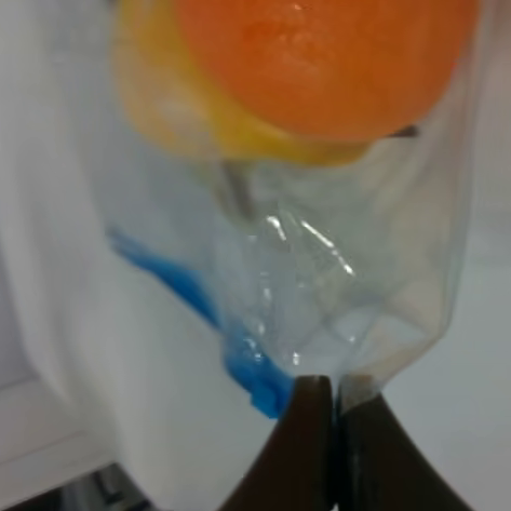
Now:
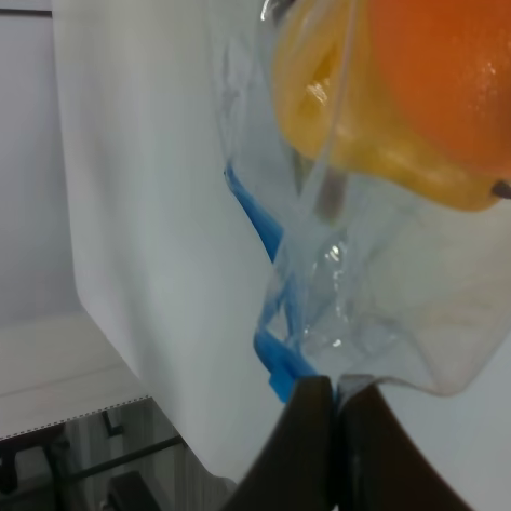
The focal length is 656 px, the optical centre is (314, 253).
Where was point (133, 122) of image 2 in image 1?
[44, 180]
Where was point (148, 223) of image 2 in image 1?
[70, 273]
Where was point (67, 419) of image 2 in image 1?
[50, 488]
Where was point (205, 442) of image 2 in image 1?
[146, 478]
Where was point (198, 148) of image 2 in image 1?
[96, 195]
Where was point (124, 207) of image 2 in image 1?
[49, 263]
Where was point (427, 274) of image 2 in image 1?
[277, 277]
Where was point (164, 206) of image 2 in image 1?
[80, 255]
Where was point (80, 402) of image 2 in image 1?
[60, 470]
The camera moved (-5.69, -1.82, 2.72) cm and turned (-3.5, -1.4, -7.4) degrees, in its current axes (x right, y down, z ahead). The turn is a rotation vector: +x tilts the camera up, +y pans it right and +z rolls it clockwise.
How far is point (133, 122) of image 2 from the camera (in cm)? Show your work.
Match in image 1: (44, 180)
Lens distortion: small
Corrected for the turn = (44, 180) rotated by (3.5, 1.4, 7.4) degrees = (74, 107)
Disparity in x = 74 - 133 = -59 px
Pixels from centre = 74 - 314 = -240 px
Depth = (focal length * move right - pixels from centre * move ahead) / disparity = (656 * (-5.69) - (-240) * 2.72) / (-59) = (-3732.64 - (-652.8)) / (-59) = -3079.84 / (-59) = 52.2 cm
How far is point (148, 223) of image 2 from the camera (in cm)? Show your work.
Match in image 1: (70, 273)
Lens distortion: small
Corrected for the turn = (70, 273) rotated by (3.5, 1.4, 7.4) degrees = (90, 203)
Disparity in x = 90 - 148 = -58 px
Pixels from centre = 90 - 314 = -224 px
Depth = (focal length * move right - pixels from centre * move ahead) / disparity = (656 * (-5.69) - (-224) * 2.72) / (-58) = (-3732.64 - (-609.28)) / (-58) = -3123.36 / (-58) = 53.9 cm
